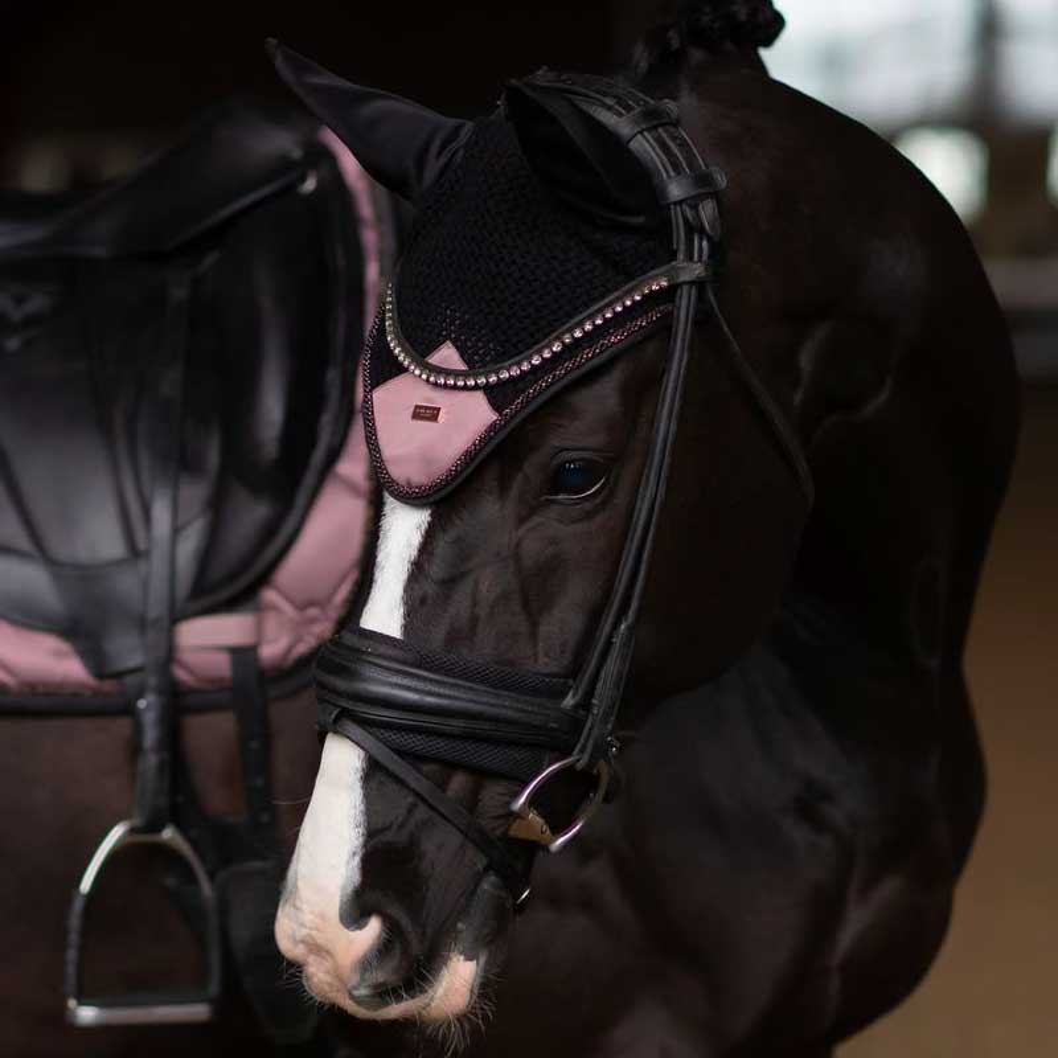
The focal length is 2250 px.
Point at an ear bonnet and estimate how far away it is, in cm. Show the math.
Pixel: (495, 267)
Opposite edges: (447, 489), (519, 85)
Size in pixels = √((519 − 447)² + (489 − 85)²) = 410 px
Physical size ≈ 28.3 cm
Distance from the camera = focal length × physical size / size in pixels = 2250 × 28.3 / 410 = 155.3 cm
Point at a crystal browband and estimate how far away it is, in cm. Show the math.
Pixel: (537, 351)
Opposite edges: (407, 369), (698, 277)
Size in pixels = √((698 − 407)² + (369 − 277)²) = 305 px
Physical size ≈ 20.8 cm
Distance from the camera = focal length × physical size / size in pixels = 2250 × 20.8 / 305 = 153.4 cm
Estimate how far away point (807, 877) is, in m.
1.867
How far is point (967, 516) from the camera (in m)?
1.943
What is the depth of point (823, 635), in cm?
196.0
